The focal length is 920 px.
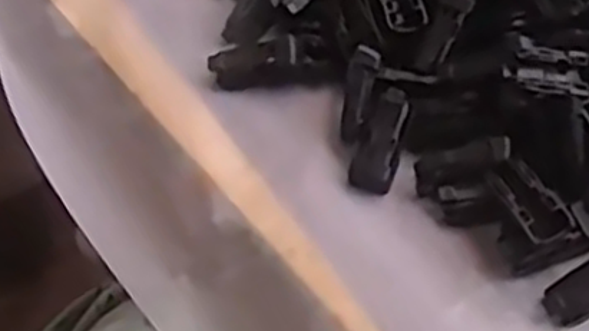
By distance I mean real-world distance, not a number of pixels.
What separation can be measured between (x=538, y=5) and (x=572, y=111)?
0.224ft

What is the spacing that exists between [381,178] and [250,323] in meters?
0.09

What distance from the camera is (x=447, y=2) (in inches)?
18.24

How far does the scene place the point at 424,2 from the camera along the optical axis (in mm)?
468

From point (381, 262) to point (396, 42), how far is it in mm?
120

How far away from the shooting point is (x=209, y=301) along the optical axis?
0.44 metres

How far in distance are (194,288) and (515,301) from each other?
0.15 metres

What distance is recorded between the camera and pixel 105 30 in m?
0.51

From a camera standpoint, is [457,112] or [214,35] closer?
[457,112]

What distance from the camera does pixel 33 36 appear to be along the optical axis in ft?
1.75

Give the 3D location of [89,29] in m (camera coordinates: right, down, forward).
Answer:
(-0.112, -0.075, 0.515)

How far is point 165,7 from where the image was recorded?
1.696 feet

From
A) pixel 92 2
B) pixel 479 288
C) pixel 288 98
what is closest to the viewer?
pixel 479 288

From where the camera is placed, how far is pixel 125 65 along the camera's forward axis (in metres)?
0.50

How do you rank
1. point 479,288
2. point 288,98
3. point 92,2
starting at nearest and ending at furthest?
point 479,288 < point 288,98 < point 92,2

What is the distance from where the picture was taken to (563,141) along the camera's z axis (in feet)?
1.34

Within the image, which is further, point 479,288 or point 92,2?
point 92,2

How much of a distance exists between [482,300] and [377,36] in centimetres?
14.6

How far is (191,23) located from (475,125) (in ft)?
0.56

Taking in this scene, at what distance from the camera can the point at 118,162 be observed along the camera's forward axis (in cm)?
49.2

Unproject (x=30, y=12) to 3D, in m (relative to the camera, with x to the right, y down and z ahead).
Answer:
(-0.149, -0.088, 0.539)

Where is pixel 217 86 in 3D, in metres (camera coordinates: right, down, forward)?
(-0.040, -0.041, 0.485)
